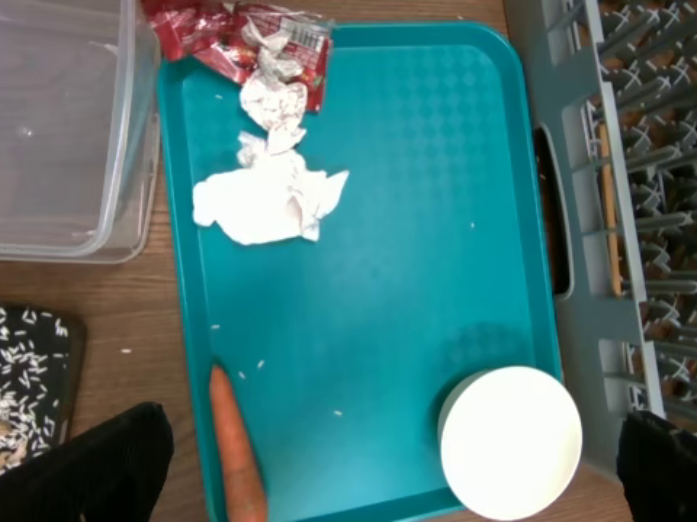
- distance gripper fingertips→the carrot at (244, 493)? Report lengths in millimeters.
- The Euclidean distance from the gripper fingertips to the carrot at (244, 493) is 307 mm.
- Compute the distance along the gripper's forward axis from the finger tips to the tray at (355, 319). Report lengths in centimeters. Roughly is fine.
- Along the gripper's pointing direction, the tray at (355, 319) lies ahead of the fingertips by 26 cm.
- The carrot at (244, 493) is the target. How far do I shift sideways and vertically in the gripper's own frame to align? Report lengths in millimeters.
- The sideways and vertical offset from the gripper's axis to the carrot at (244, 493) is 112 mm to the left and 234 mm down.
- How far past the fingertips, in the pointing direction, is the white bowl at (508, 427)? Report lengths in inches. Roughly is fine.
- Along where the gripper points, the separation between its tips and the white bowl at (508, 427) is 8 in.
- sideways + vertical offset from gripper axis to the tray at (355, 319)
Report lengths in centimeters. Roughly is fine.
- To line the gripper up with the tray at (355, 319) in its own frame, it should move 3 cm to the left and 14 cm down.
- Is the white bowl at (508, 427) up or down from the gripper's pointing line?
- To aim directly at the white bowl at (508, 427), the end effector must shift, in its own frame, down.
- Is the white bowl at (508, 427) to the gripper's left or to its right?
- To bring the tool in line with the white bowl at (508, 427), nudge it right.
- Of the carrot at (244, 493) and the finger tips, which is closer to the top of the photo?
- The finger tips are nearer the top of the photo than the carrot at (244, 493).
